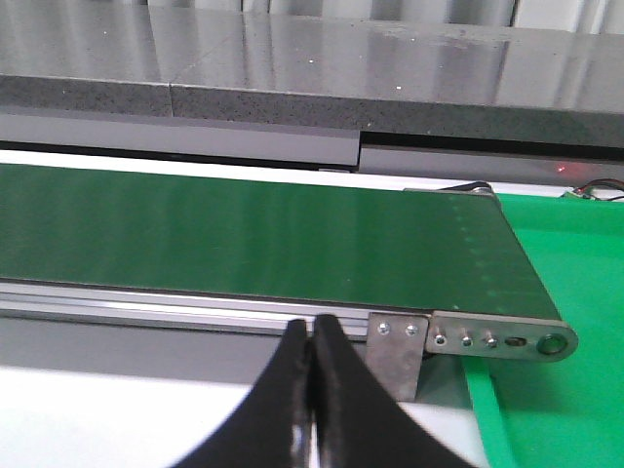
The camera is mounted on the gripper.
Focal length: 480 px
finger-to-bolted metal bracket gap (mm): 169
